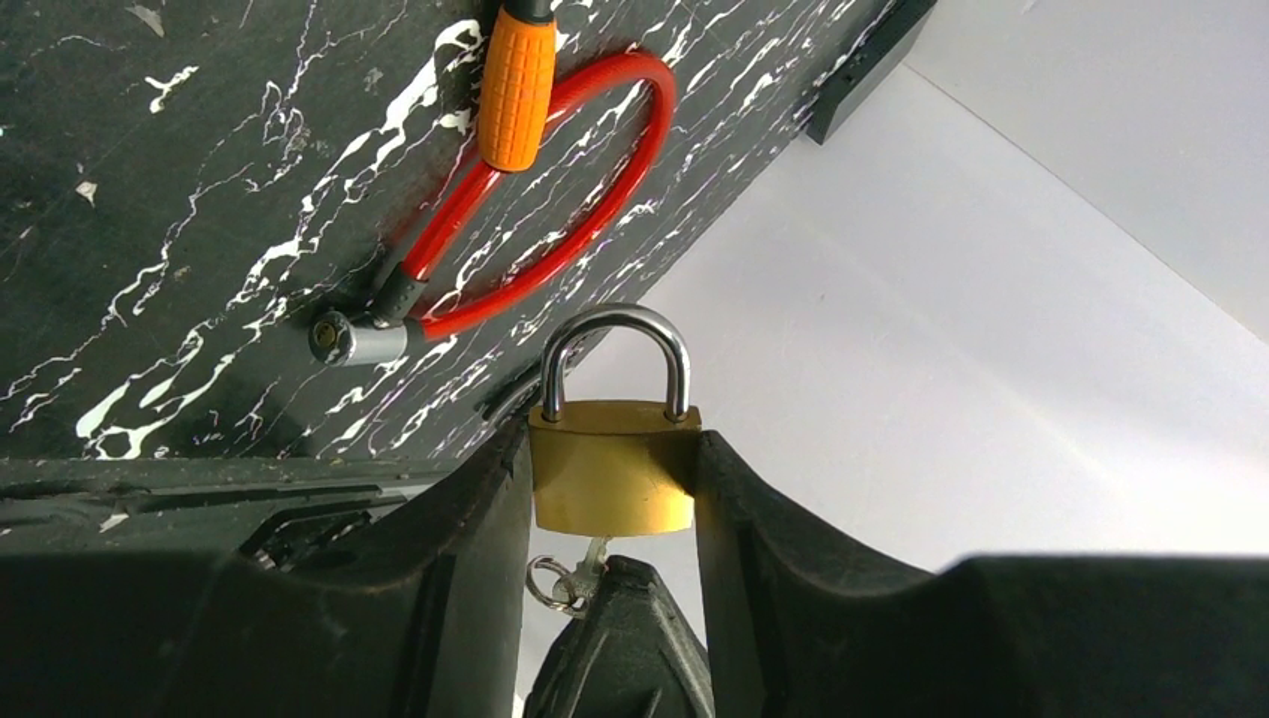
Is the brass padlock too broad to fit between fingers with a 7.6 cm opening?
No.
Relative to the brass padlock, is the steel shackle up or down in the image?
up
